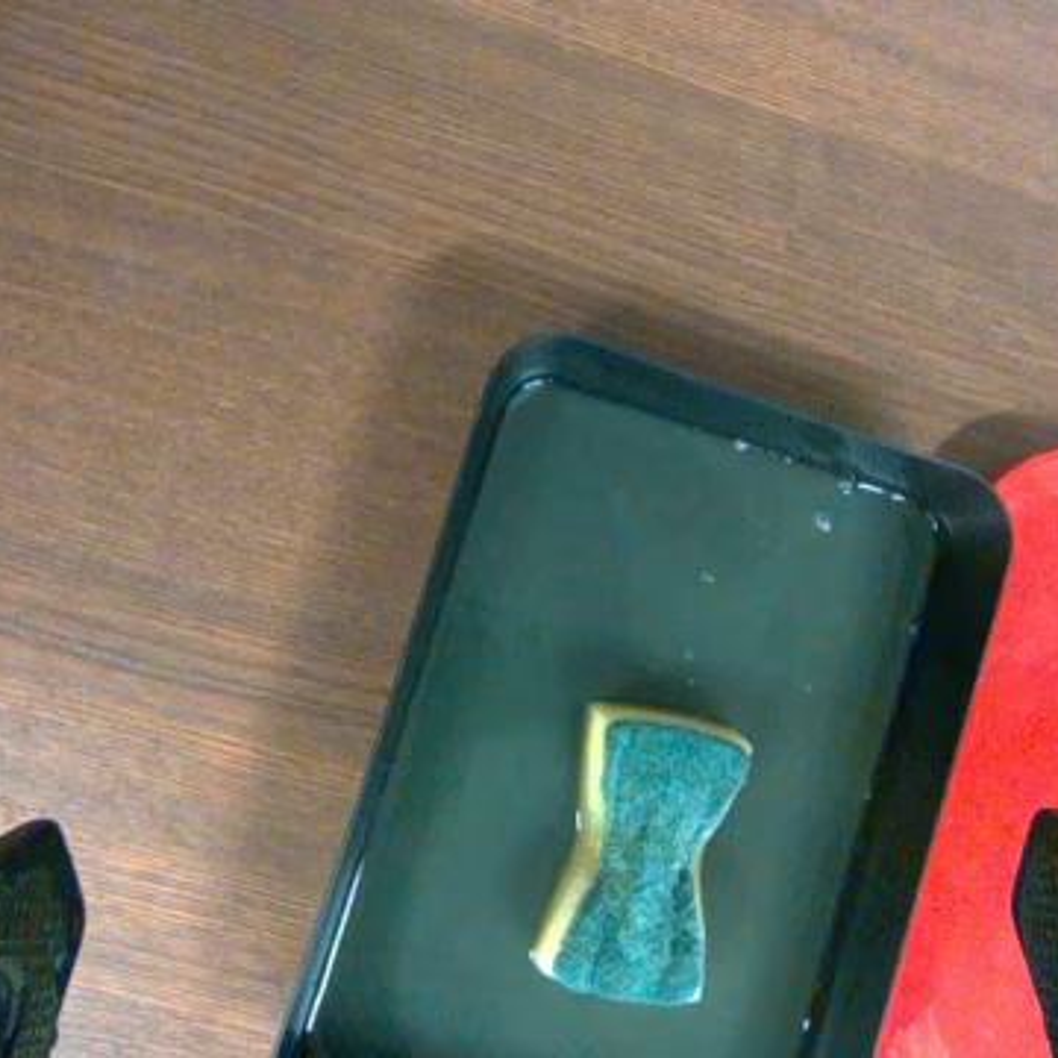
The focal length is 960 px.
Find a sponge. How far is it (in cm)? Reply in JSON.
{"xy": [665, 762], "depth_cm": 31.6}
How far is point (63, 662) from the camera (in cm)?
32.6
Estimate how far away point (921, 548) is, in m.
0.360
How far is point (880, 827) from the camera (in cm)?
34.4
